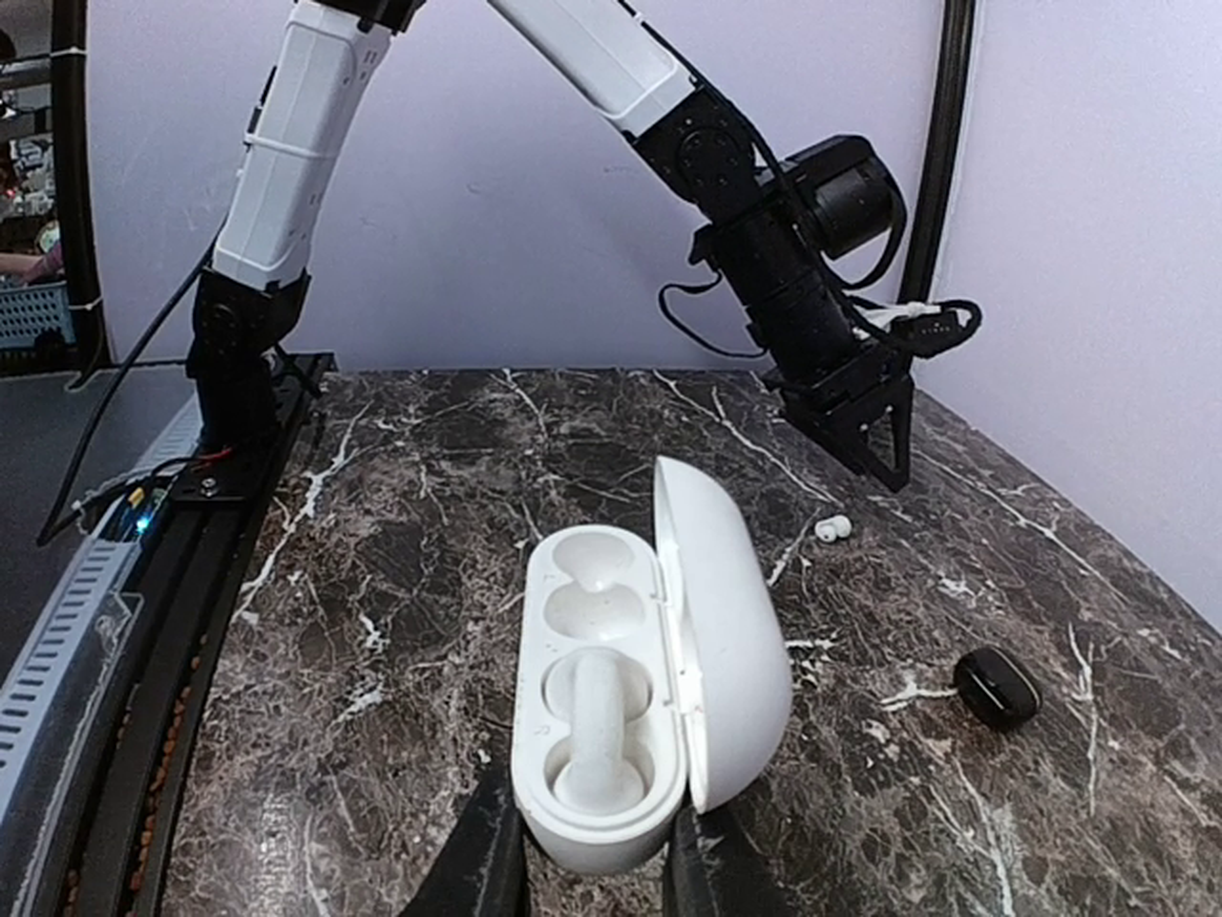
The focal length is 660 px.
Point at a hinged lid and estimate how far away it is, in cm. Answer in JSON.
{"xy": [722, 631], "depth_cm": 8.3}
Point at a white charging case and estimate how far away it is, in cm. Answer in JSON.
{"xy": [652, 660], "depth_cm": 9.4}
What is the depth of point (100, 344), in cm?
58.9
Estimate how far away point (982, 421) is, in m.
0.684
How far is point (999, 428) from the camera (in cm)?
65.6
